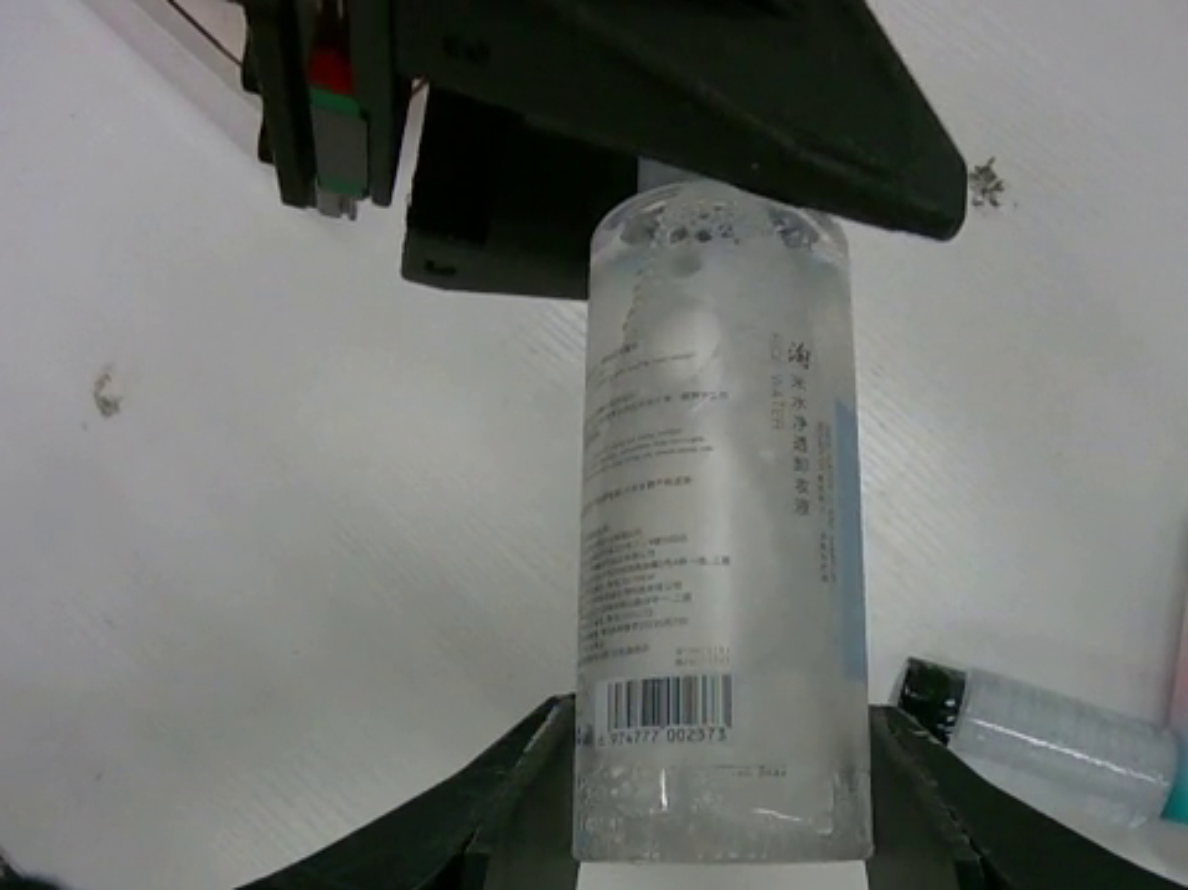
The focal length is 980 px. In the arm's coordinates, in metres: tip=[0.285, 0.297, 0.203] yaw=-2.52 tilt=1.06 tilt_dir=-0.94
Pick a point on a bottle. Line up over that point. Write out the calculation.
Bottle: pixel (720, 687)
Where the gripper would land: (721, 722)
Offset right in the picture ≈ 0.001 m
Offset up in the picture ≈ 0.002 m
Picture right, in the arm's axes = (cos(yaw), sin(yaw)) = (cos(-2.52), sin(-2.52)) = (-0.813, -0.582)
Picture up, in the arm's axes = (-sin(yaw), cos(yaw)) = (0.582, -0.813)
Move = offset right × picture right + offset up × picture up = 0.001 × (-0.813, -0.582) + 0.002 × (0.582, -0.813) = (0.000, -0.002) m
Goal = tip + move = (0.285, 0.297) + (0.000, -0.002) = (0.285, 0.295) m
Distance to move = √(0.000² + (-0.002)²) = 0.002 m
Lined up already (within 0.02 m)? 0.002 < 0.02, so yes
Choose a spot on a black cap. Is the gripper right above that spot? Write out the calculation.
Black cap: pixel (931, 695)
Where the gripper would land: (721, 722)
Offset right in the picture ≈ 0.060 m
Offset up in the picture ≈ 0.019 m
Picture right, in the arm's axes = (cos(yaw), sin(yaw)) = (cos(-2.52), sin(-2.52)) = (-0.813, -0.582)
Picture up, in the arm's axes = (-sin(yaw), cos(yaw)) = (0.582, -0.813)
Move = offset right × picture right + offset up × picture up = 0.060 × (-0.813, -0.582) + 0.019 × (0.582, -0.813) = (-0.038, -0.050) m
Goal = tip + move = (0.285, 0.297) + (-0.038, -0.050) = (0.247, 0.247) m
Distance to move = √((-0.038)² + (-0.050)²) = 0.063 m
Lined up (within 0.02 m)? 0.063 ≥ 0.02, so no
